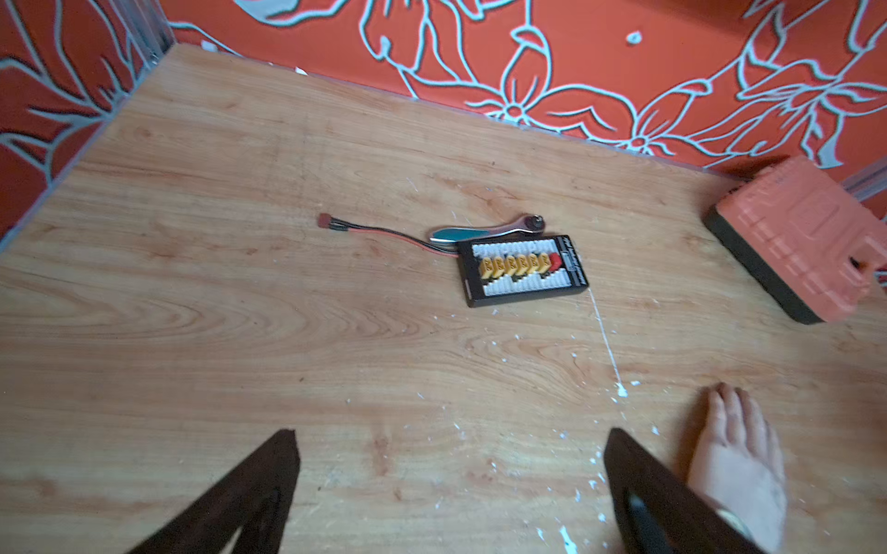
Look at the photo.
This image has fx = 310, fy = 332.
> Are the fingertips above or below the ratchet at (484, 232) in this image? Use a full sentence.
The fingertips appear below the ratchet at (484, 232) in the image.
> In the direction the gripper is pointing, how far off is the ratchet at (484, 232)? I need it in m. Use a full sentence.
In the pointing direction, the distance still to close between the jaws and the ratchet at (484, 232) is 0.279 m.
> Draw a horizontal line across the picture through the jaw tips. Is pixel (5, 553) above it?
No.
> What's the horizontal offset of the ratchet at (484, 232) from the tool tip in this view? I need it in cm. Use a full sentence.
Measured sideways from the fingers, the position of the ratchet at (484, 232) is 4.2 cm to the right.
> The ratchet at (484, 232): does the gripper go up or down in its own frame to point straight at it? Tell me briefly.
The gripper should go down.
